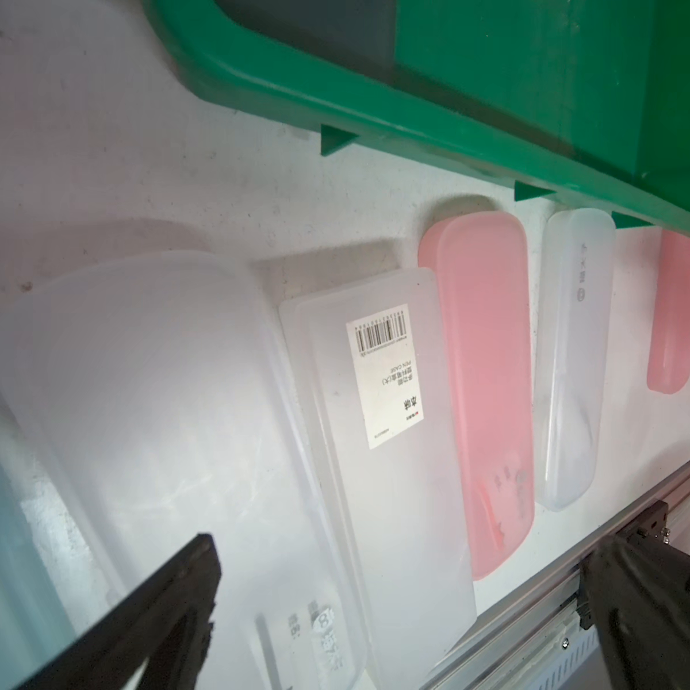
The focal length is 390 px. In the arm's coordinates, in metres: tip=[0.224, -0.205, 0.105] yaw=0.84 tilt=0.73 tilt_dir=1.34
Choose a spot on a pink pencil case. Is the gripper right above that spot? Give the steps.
Pink pencil case: pixel (471, 248)
Spot straight below the gripper: (278, 444)
Gap right in the image ≈ 0.106 m
Gap up in the image ≈ 0.078 m
Image right, in the arm's axes = (cos(yaw), sin(yaw)) = (cos(0.84), sin(0.84)) = (0.667, 0.745)
Image up, in the arm's axes = (-sin(yaw), cos(yaw)) = (-0.745, 0.667)
Move = gap right × image right + gap up × image up = 0.106 × (0.667, 0.745) + 0.078 × (-0.745, 0.667) = (0.013, 0.131) m
Goal = tip + move = (0.224, -0.205) + (0.013, 0.131) = (0.237, -0.074) m
Distance to move = √(0.013² + 0.131²) = 0.132 m
Lined up (within 0.02 m)? 0.132 ≥ 0.02, so no
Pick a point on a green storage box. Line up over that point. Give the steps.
Green storage box: pixel (563, 99)
Spot straight below the gripper: (278, 444)
Gap right in the image ≈ 0.203 m
Gap up in the image ≈ 0.174 m
Image right, in the arm's axes = (cos(yaw), sin(yaw)) = (cos(0.84), sin(0.84)) = (0.667, 0.745)
Image up, in the arm's axes = (-sin(yaw), cos(yaw)) = (-0.745, 0.667)
Move = gap right × image right + gap up × image up = 0.203 × (0.667, 0.745) + 0.174 × (-0.745, 0.667) = (0.006, 0.267) m
Goal = tip + move = (0.224, -0.205) + (0.006, 0.267) = (0.230, 0.062) m
Distance to move = √(0.006² + 0.267²) = 0.267 m
Lined up before moving (within 0.02 m)? 0.267 ≥ 0.02, so no
